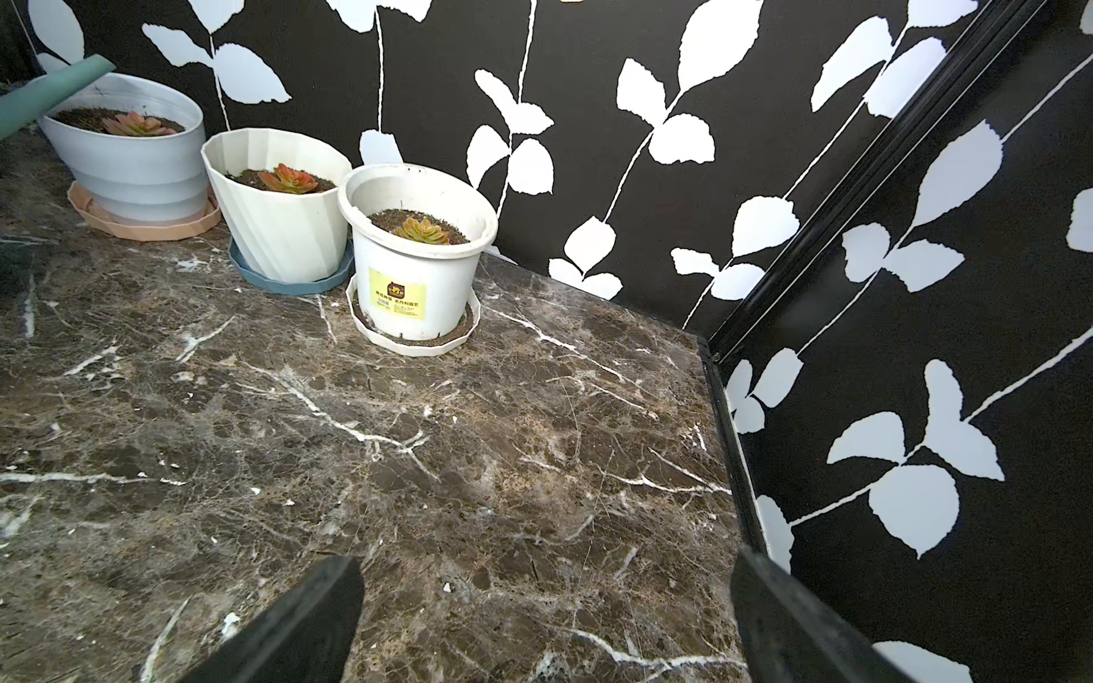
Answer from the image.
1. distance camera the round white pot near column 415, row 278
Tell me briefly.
Close to 40.4 cm.
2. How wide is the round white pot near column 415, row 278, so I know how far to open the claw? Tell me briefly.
It's about 15.4 cm across.
